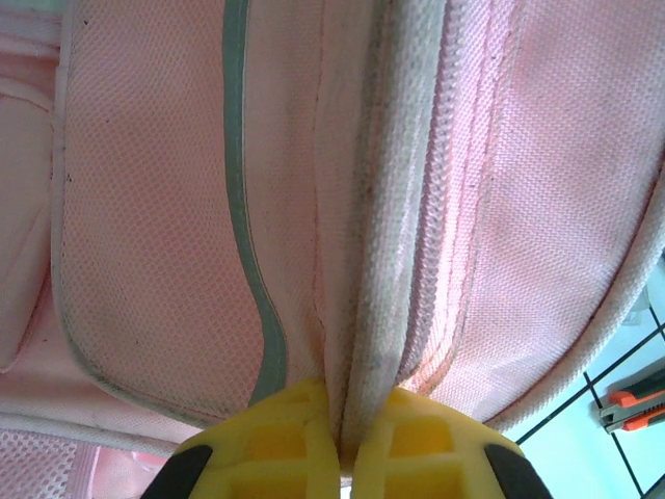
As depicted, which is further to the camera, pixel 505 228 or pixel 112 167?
pixel 112 167

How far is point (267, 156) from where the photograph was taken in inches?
4.40

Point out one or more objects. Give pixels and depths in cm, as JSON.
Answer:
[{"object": "cutter", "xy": [632, 403], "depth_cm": 32.4}]

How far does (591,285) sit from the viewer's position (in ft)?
0.301

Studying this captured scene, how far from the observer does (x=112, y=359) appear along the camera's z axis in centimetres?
12.4

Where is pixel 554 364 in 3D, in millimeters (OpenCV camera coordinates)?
(53, 27, 97)

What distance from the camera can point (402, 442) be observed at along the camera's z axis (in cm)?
6.9

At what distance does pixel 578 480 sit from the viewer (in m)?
0.311

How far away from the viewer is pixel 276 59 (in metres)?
0.108

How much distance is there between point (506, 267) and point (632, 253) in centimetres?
2.6

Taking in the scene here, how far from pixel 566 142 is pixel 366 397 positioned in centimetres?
6.8

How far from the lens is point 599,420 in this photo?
32.5 centimetres

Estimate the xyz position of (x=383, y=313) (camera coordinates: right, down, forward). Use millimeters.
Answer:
(9, 11, 71)

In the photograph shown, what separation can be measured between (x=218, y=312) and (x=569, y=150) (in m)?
0.097

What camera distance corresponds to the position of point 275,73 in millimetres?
109

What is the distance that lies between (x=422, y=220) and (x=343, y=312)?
0.069ft

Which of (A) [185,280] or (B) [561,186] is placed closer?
(B) [561,186]

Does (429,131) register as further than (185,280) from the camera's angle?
No
